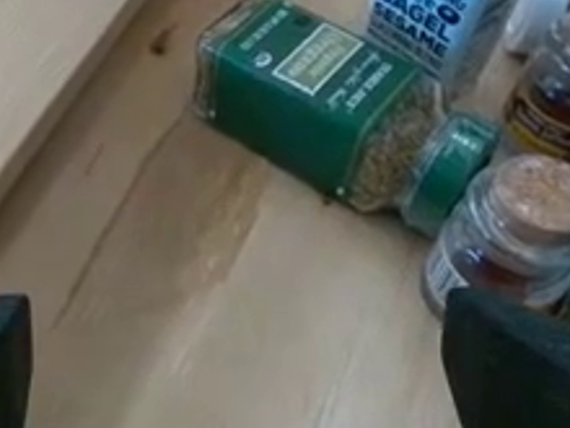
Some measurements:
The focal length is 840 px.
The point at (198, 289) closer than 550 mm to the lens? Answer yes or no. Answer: yes
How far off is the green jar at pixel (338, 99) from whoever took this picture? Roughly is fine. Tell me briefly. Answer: Measured from the camera, the green jar at pixel (338, 99) is 293 mm away.
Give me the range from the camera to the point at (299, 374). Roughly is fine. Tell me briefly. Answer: The point at (299, 374) lies at roughly 276 mm from the camera.
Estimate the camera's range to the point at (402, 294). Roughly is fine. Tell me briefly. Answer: The estimated depth of the point at (402, 294) from the camera is 301 mm.
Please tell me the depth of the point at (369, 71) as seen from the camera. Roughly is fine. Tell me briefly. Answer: The point at (369, 71) lies at roughly 301 mm from the camera.
